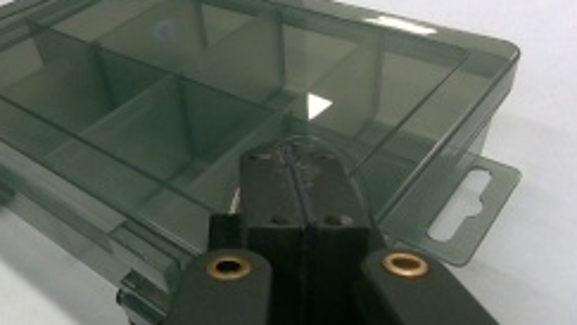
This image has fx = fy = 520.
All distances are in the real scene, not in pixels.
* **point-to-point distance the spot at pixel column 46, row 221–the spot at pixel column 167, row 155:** 50 mm
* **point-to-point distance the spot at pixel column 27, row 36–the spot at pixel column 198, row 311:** 212 mm
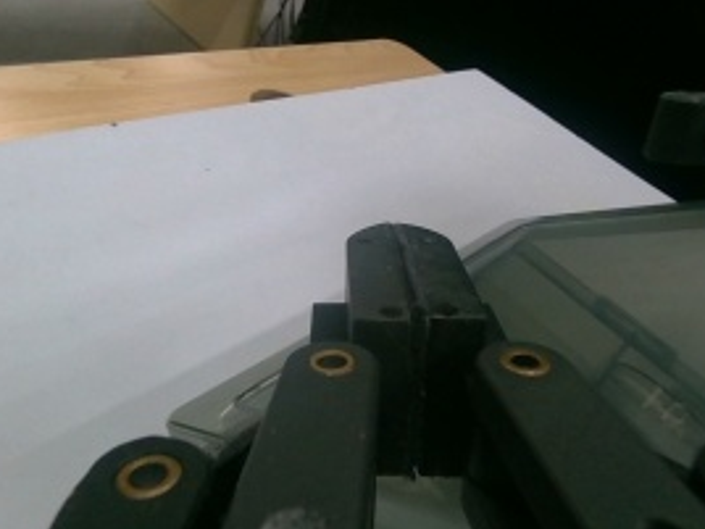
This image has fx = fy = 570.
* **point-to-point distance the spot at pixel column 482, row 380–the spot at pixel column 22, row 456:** 154 mm
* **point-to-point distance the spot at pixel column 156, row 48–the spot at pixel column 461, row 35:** 1107 mm
